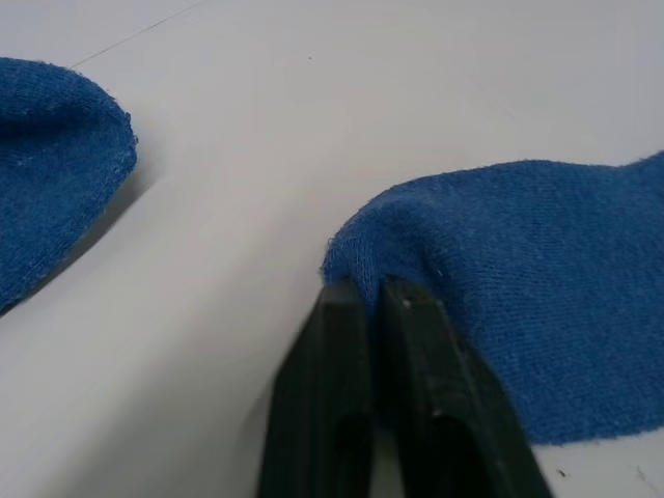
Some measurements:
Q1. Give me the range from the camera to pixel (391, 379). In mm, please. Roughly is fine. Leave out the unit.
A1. 72

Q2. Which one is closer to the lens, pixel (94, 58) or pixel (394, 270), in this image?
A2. pixel (394, 270)

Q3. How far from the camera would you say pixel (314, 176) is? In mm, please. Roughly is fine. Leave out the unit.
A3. 135

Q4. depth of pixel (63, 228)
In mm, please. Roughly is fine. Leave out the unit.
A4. 111

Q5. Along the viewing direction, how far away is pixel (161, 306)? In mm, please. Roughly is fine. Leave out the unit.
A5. 106

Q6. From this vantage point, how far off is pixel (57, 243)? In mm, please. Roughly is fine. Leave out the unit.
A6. 110

